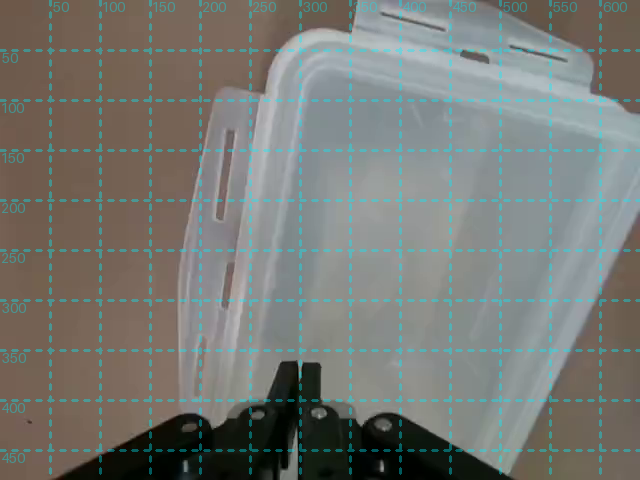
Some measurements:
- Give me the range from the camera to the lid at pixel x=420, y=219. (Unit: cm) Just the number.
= 27.9
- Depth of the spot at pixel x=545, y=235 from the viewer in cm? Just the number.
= 27.6
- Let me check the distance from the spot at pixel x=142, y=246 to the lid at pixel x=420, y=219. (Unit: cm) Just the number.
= 20.2
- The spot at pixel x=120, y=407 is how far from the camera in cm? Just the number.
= 32.8
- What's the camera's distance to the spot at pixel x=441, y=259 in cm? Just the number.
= 29.0
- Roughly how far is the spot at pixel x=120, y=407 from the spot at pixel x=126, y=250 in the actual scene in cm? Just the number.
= 14.6
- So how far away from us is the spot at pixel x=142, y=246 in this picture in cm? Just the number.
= 28.0
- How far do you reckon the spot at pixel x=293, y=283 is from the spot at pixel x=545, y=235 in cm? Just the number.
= 18.5
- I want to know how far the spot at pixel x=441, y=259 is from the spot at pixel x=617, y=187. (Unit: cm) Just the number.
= 11.9
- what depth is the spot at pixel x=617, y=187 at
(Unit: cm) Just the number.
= 24.6
